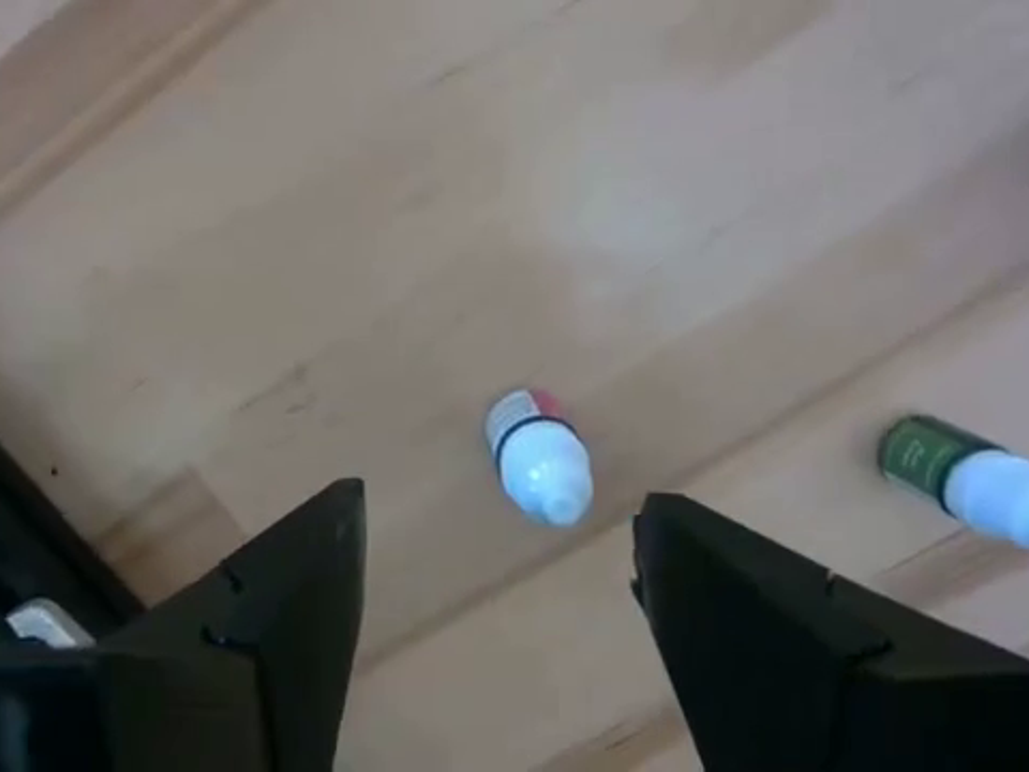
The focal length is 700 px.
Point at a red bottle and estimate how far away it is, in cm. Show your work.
Position in the image: (534, 453)
Opposite edges: (506, 492), (571, 427)
Apparent span = sqrt((571 - 506)^2 + (492 - 427)^2) = 92 px
True span: about 1.9 cm
Distance from the camera = focal length * true span / apparent span = 700 * 1.9 / 92 = 14.5 cm
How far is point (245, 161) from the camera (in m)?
0.150
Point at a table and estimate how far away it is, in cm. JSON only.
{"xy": [183, 256], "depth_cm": 15.4}
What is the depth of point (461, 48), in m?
0.146
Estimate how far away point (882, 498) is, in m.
0.178
